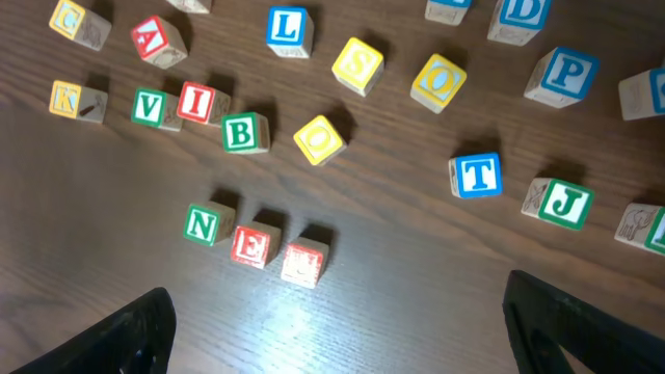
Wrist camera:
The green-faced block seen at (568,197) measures 3.0 centimeters across.
